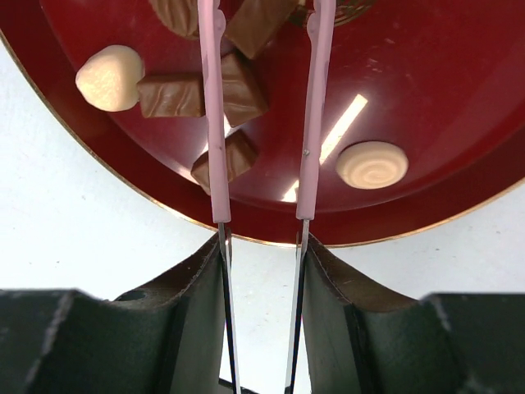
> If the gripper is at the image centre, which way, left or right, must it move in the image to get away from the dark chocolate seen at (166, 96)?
right
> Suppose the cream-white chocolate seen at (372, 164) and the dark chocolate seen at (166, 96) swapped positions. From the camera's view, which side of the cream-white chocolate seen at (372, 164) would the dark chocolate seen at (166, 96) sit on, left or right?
right
